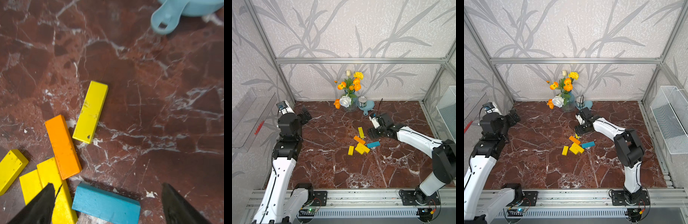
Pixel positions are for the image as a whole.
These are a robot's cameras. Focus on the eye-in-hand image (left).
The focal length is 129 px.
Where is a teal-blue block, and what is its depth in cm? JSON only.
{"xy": [107, 204], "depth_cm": 17.4}
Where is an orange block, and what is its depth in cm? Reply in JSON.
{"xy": [63, 147], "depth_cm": 19.5}
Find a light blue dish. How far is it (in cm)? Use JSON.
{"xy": [166, 17], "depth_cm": 18.9}
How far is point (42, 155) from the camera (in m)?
0.210
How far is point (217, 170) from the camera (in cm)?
18.2
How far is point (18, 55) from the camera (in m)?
0.247
